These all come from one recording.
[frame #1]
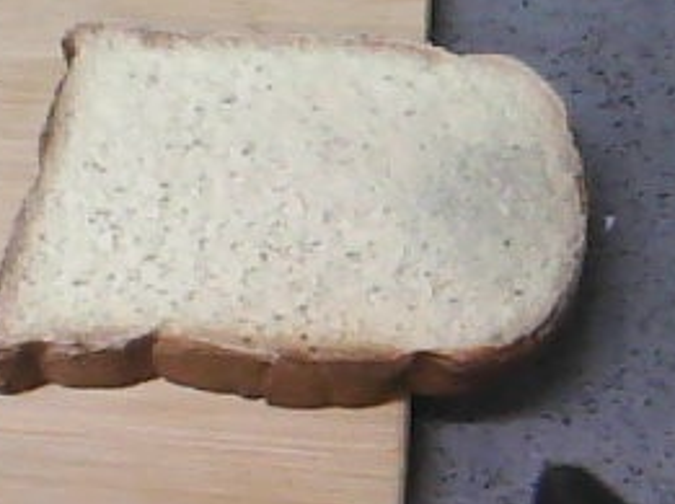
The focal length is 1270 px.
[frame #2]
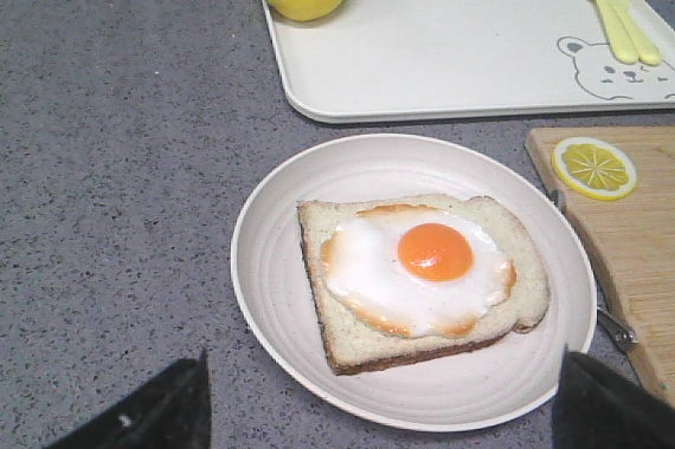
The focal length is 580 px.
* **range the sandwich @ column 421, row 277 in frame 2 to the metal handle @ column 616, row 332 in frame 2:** 4.6 inches
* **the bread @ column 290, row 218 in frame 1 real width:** 5.4 inches
